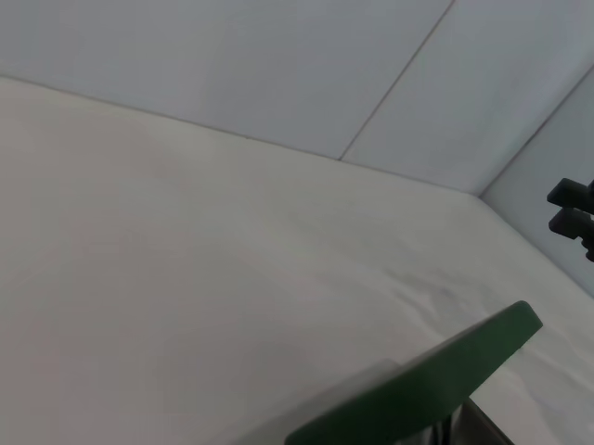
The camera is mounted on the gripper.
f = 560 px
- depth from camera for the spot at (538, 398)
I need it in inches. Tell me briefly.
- Depth: 16.6 in.
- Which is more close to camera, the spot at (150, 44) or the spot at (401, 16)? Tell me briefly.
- I'd say the spot at (150, 44).
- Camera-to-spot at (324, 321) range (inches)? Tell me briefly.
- About 13.0 in.
